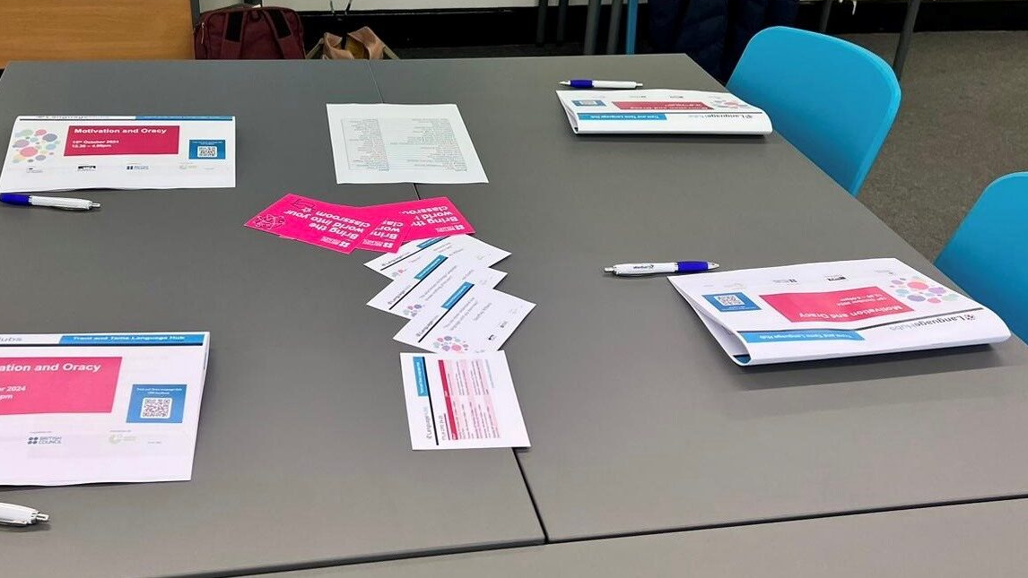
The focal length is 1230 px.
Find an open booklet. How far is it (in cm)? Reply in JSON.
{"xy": [833, 312], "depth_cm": 117.3}
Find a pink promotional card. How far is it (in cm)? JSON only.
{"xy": [314, 222], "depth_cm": 132.3}
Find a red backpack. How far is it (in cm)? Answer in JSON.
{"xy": [248, 34], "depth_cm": 271.1}
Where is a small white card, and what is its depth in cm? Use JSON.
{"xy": [430, 253], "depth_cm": 128.1}
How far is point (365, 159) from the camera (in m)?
1.467
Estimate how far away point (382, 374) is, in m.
1.105
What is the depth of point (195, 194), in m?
1.373
